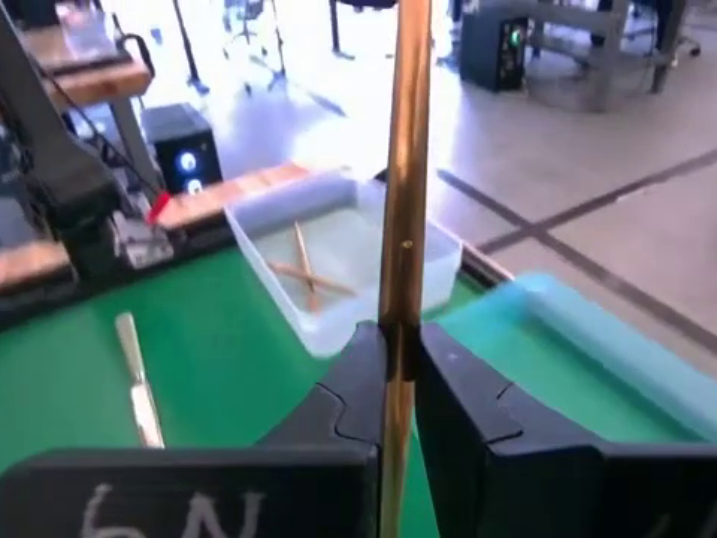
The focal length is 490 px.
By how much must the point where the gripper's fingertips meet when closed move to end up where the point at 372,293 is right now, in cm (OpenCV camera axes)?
(0.2, 0.5, 35.2)

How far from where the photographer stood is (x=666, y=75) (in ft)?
12.32

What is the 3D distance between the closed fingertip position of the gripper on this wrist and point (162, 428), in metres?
0.39

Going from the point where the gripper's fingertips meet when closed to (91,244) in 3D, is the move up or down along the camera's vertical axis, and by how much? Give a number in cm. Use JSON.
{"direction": "up", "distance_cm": 4.7}

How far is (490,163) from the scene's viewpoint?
109.49 inches

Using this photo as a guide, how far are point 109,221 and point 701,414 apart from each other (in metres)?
0.63

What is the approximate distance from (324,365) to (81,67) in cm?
189.9

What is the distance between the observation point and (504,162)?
9.142ft

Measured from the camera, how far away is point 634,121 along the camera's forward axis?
10.203 ft

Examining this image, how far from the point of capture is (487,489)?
0.06 metres

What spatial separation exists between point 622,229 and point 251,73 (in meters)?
3.62

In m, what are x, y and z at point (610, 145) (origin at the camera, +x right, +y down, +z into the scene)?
(1.495, -0.732, 2.855)

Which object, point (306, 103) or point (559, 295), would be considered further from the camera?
point (306, 103)

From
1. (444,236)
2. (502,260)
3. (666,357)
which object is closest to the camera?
(666,357)

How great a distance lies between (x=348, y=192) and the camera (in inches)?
27.31

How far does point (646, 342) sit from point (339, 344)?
0.879ft

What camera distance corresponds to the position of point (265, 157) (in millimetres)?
2999

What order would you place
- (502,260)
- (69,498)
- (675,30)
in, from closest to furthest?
1. (69,498)
2. (502,260)
3. (675,30)

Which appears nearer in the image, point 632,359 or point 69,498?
point 69,498

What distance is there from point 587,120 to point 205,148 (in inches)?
98.25

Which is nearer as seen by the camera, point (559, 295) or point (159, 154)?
point (559, 295)

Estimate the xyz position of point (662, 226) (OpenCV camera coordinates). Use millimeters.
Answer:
(1345, -188, 2120)

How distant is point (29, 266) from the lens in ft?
2.05

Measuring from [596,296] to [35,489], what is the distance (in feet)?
6.47

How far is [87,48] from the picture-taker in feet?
6.45

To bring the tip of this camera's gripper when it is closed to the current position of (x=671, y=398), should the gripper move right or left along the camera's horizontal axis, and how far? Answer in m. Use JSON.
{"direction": "right", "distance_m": 0.233}

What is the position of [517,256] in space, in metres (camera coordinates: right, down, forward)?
(0.671, -0.054, 2.043)
